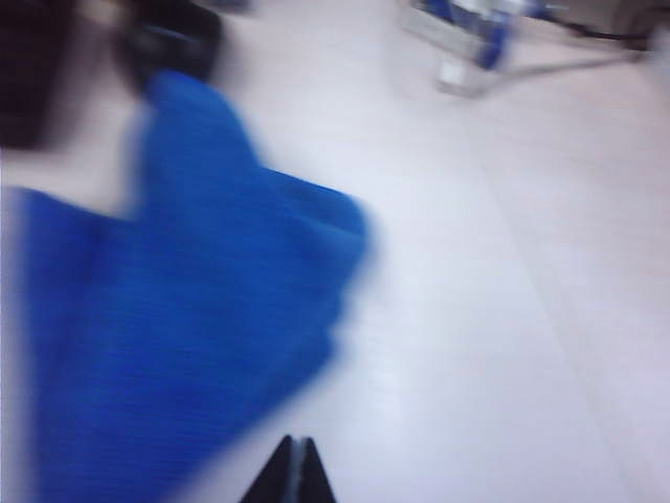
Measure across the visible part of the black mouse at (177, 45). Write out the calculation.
Physical span ≈ 5.6 cm
Edge pixels: (119, 45), (220, 45)
Apparent span = 220 − 119 = 101 px
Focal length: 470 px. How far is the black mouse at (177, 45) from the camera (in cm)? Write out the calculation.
Depth = focal length × physical span ÷ apparent span = 470 × 5.6 ÷ 101 = 26.1 cm
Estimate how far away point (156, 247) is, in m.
0.174
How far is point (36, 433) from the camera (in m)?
0.157
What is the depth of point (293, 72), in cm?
34.9
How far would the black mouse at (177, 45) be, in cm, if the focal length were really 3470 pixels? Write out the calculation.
Depth = focal length × physical span ÷ apparent span = 3470 × 5.6 ÷ 101 = 192.4 cm
